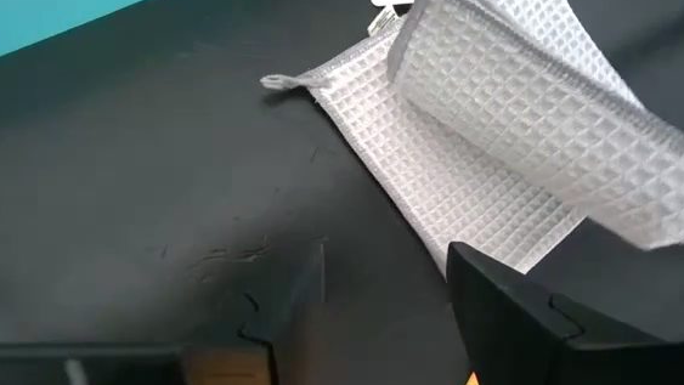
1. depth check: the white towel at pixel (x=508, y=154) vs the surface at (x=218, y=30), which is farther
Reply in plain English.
That's the surface at (x=218, y=30).
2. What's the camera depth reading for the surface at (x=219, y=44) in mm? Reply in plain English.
Estimated at 232 mm.
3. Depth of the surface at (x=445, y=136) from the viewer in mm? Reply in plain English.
Estimated at 249 mm.
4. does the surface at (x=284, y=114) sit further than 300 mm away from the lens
no
